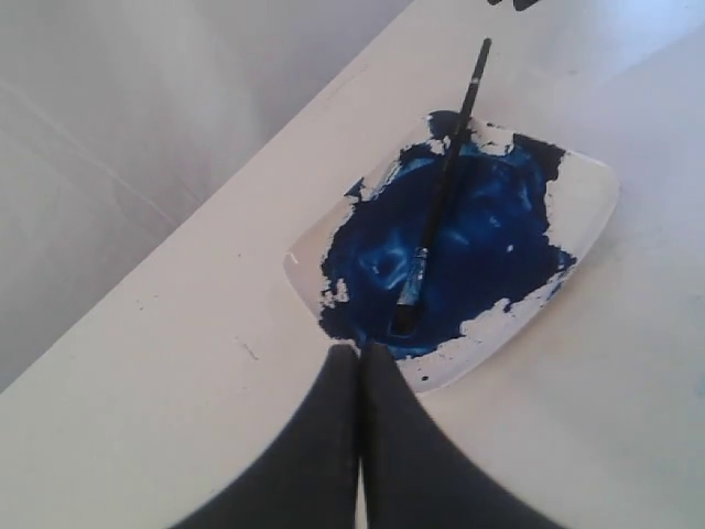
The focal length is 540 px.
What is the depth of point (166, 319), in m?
0.559
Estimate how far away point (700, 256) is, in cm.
35.7
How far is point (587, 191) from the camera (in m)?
0.401
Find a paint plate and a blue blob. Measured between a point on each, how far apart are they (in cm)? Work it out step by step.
Paint plate: at (532, 203), depth ≈ 43.1 cm
Blue blob: at (492, 254), depth ≈ 42.2 cm
Offset in the image plane ≈ 5.2 cm
Depth offset = 43.1 − 42.2 = 0.9 cm
Total distance = √(offset in the image plane² + depth offset²) = √(5.2² + 0.9²) = 5.3 cm
